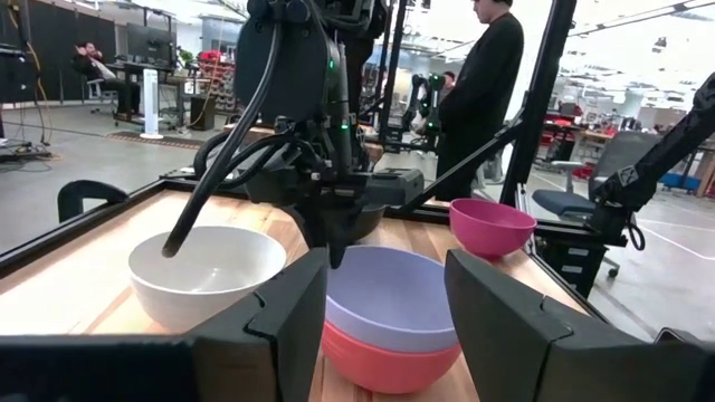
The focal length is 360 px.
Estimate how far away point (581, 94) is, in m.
4.821
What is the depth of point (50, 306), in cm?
36.6
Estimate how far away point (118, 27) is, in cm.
475.1
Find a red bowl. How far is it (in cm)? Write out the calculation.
Location: (493, 228)
Edge pixels: (450, 216), (525, 241)
Apparent size = √((525 − 450)² + (241 − 216)²) = 79 px
Actual size ≈ 13.1 cm
Distance = focal length × actual size ÷ apparent size = 360 × 13.1 ÷ 79 = 59.7 cm
